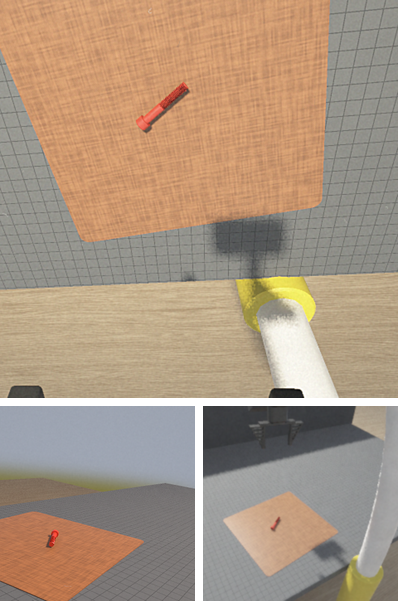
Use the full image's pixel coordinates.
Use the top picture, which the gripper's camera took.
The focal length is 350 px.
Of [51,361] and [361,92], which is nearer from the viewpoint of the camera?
[361,92]

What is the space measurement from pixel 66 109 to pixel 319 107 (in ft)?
0.769

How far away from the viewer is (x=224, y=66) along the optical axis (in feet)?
1.030

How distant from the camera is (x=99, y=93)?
0.315 meters

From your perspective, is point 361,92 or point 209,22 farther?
point 361,92

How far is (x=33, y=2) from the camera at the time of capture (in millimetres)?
272

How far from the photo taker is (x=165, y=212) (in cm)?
39.2

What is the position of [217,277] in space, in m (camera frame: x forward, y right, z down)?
(0.454, 0.022, 0.099)

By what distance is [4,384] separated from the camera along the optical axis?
1999mm

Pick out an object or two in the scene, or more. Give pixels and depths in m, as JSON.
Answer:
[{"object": "bolt", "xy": [160, 107], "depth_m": 0.318}]

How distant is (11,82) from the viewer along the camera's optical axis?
0.303 m

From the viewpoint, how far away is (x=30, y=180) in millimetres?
358

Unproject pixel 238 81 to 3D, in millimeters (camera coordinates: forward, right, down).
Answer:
(322, 35, -104)

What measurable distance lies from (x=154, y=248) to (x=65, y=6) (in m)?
0.265

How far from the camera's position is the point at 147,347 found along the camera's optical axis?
1870mm

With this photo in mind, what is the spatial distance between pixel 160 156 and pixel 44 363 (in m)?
2.010

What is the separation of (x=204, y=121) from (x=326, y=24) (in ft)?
0.408

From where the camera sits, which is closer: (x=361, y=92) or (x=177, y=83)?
(x=177, y=83)
